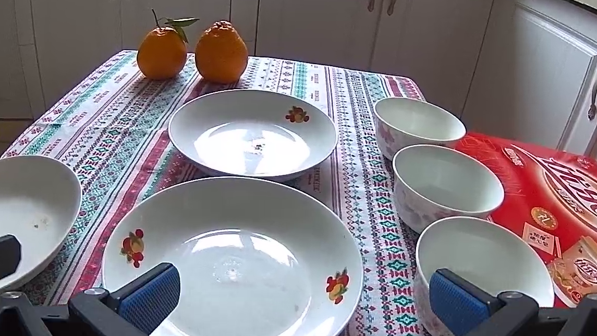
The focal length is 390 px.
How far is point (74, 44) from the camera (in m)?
1.124
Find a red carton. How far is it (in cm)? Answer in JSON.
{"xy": [593, 237], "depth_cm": 39.0}
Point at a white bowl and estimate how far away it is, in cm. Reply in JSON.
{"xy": [25, 196], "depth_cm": 30.4}
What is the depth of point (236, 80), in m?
0.578
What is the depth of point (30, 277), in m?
0.215
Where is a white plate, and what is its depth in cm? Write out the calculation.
Position in the image: (247, 133)
Endpoints: (168, 127), (337, 140)
Size in the image = sqrt((337 - 168)^2 + (140 - 127)^2) = 169 px
Real size ≈ 18.0 cm
Distance from the camera = focal length * real size / size in the image = 390 * 18.0 / 169 = 41.5 cm
